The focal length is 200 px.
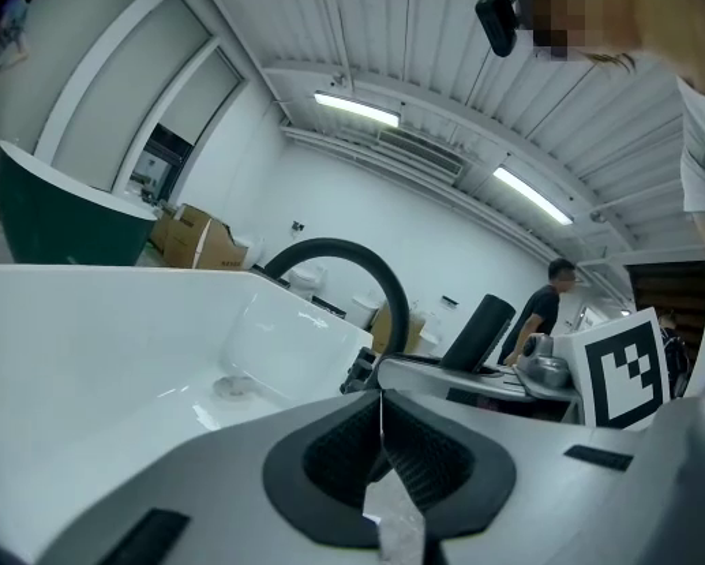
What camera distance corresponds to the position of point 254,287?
104.9 centimetres

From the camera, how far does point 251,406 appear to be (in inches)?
30.54

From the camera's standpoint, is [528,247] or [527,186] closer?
[527,186]

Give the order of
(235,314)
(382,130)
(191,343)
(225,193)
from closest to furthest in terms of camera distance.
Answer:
(191,343) < (235,314) < (382,130) < (225,193)

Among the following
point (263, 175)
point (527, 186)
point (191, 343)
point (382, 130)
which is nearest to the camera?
point (191, 343)

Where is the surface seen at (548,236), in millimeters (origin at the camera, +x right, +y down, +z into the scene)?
(3352, -845, 2600)

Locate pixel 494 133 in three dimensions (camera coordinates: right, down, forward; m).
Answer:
(1.364, -1.532, 1.520)

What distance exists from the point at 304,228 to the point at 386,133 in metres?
2.016

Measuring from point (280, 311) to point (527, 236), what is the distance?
11.493ft

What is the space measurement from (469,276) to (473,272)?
0.336 feet

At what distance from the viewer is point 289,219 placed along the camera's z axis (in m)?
3.617

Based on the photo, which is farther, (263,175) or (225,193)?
(263,175)

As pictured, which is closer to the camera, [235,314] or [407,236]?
[235,314]

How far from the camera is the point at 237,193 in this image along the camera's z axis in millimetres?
3199

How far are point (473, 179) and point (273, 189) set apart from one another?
350.4cm

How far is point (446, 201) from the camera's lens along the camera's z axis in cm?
311.2

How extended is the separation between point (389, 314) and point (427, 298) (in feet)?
3.522

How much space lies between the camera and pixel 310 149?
141.23 inches

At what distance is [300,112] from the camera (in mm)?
3044

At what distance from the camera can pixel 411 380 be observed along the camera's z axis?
126 mm

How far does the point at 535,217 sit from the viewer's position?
2481mm

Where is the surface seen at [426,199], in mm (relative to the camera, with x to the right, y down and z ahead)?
(1222, -1420, 3228)

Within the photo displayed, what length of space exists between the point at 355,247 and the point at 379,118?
105.90 inches
